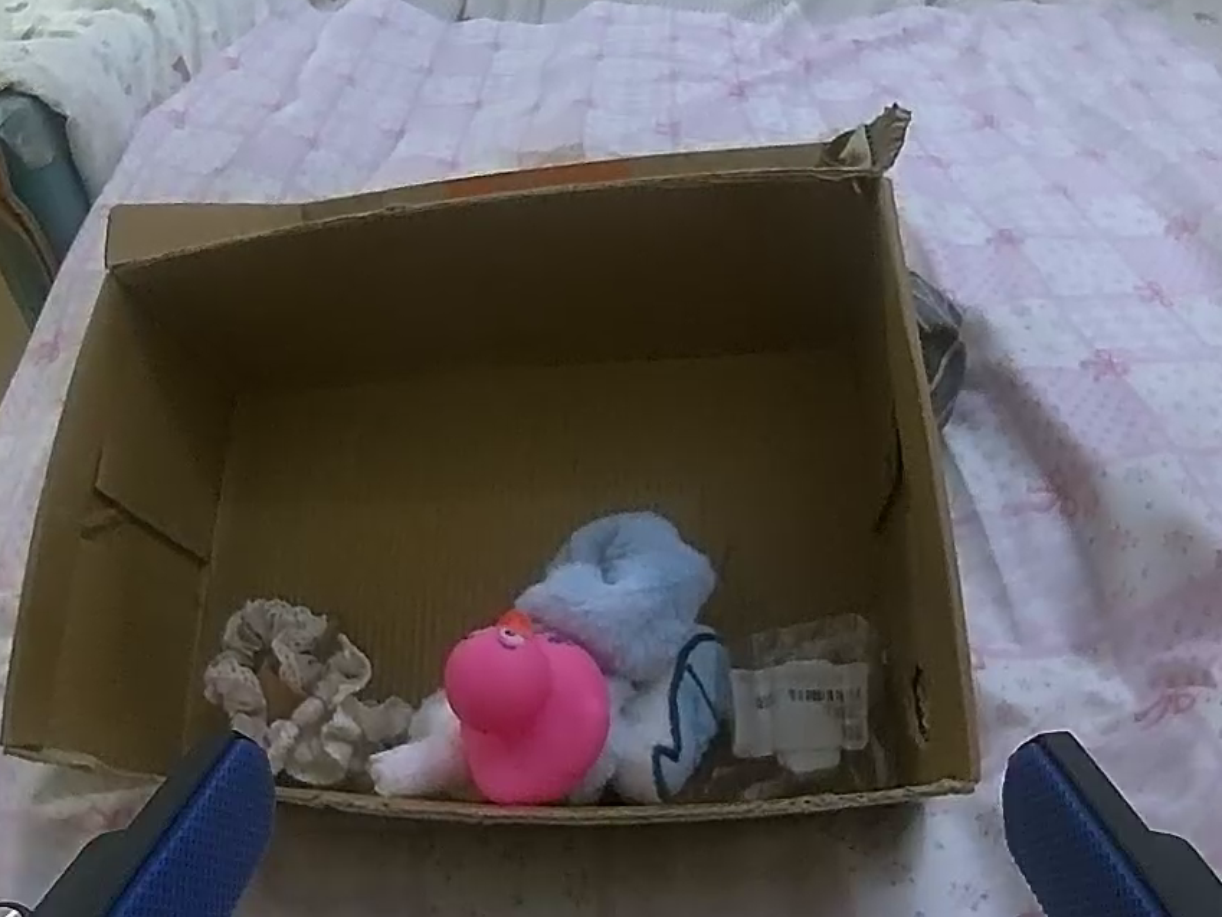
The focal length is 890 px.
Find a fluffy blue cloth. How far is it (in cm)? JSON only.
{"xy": [623, 586], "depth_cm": 25.3}
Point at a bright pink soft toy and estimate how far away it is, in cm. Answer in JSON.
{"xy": [527, 697], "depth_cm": 21.7}
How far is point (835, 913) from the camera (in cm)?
22.8
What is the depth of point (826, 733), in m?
0.279
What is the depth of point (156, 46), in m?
0.648
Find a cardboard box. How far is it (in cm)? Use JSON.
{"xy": [360, 410], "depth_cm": 36.5}
